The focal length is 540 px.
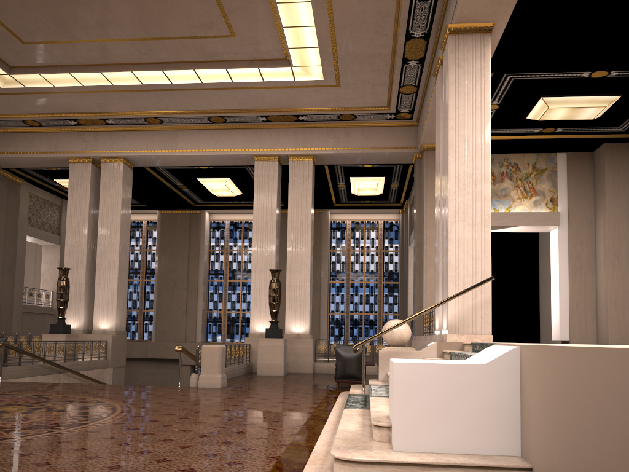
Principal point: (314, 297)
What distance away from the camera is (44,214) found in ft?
67.4

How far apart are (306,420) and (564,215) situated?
11.8 meters

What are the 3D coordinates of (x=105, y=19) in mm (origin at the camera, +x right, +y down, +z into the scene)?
(-4313, -5733, 11159)

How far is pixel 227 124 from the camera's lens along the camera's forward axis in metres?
16.0

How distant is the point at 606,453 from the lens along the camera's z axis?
2.57m

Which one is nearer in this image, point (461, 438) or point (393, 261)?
point (461, 438)

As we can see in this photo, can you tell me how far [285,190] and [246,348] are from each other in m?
7.30

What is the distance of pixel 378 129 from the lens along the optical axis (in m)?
15.6

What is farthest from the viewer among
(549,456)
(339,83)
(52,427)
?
(339,83)

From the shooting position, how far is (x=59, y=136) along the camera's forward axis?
16547 millimetres

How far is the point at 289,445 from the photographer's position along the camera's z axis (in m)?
4.94

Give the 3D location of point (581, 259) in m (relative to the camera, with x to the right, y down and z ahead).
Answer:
(7.39, -1.06, 14.98)

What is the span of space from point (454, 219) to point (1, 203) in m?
15.7

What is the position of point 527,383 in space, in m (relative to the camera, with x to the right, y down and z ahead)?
(1.51, 0.61, 3.83)

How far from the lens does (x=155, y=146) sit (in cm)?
1623

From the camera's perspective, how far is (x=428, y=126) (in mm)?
13594

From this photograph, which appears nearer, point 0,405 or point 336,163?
point 0,405

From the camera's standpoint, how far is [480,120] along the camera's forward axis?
9080 millimetres

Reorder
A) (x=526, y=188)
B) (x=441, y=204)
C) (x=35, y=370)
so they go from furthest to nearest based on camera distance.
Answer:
(x=526, y=188), (x=35, y=370), (x=441, y=204)

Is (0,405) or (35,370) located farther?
(35,370)

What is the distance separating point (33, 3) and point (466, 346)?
10.5 metres

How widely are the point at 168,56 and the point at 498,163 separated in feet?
30.4

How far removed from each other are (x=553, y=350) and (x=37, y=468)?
3.66m
